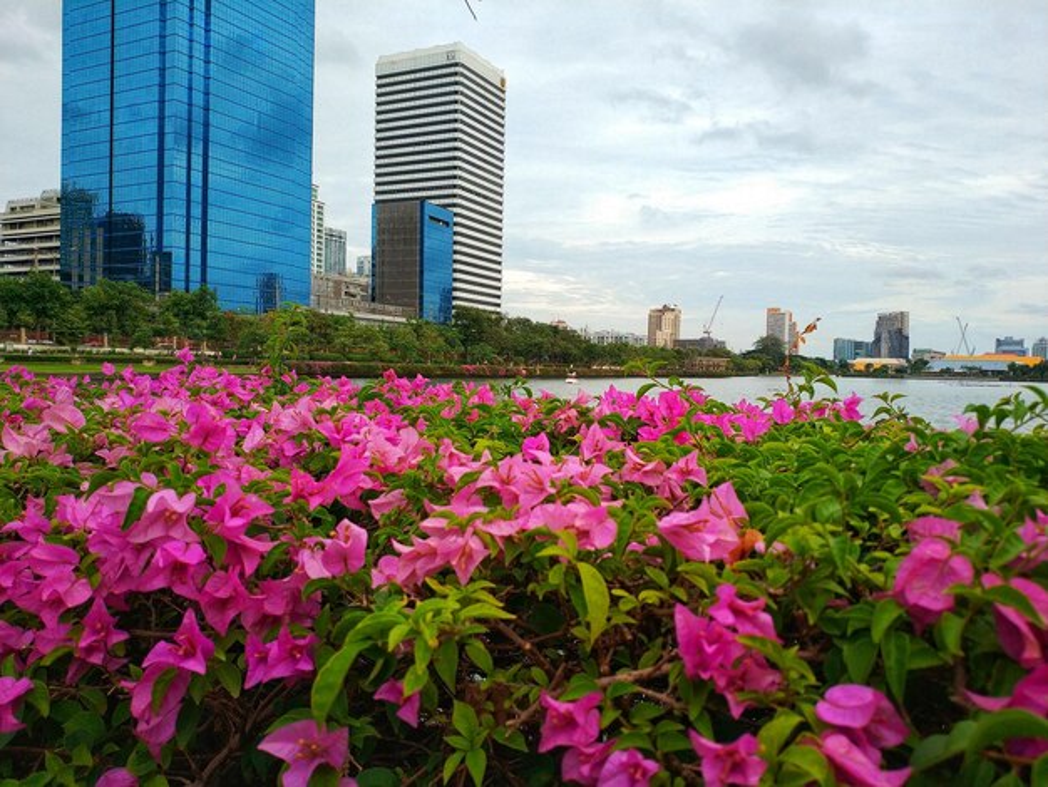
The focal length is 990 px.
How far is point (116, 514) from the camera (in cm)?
54.0
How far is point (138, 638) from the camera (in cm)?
54.6
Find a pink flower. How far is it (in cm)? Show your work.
Location: (929, 580)
Edge pixels: (911, 617), (948, 545)
Span in pixels = sqrt((948 - 911)^2 + (617 - 545)^2) = 81 px
Real span: about 4.3 cm
Depth = focal length * real span / span in pixels = 990 * 4.3 / 81 = 52.6 cm
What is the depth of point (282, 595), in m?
0.538
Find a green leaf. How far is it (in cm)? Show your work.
Location: (595, 600)
Edge pixels: (588, 563), (595, 642)
Span in pixels = sqrt((595 - 588)^2 + (642 - 563)^2) = 79 px
Real span: about 4.3 cm
Depth = focal length * real span / span in pixels = 990 * 4.3 / 79 = 53.9 cm
